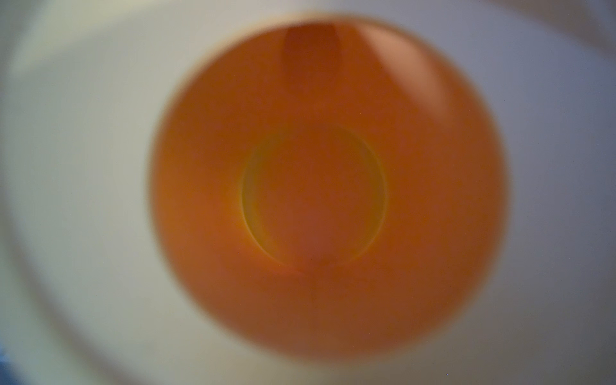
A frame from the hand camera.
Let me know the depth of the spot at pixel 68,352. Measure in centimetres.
Around 4.3 cm
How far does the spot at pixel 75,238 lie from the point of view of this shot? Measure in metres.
Around 0.052 m
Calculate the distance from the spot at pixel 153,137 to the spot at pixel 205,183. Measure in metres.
Around 0.021 m
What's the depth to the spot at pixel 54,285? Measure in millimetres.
Around 47 mm
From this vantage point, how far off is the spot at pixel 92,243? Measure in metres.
Around 0.053 m
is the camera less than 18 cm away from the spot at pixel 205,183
Yes
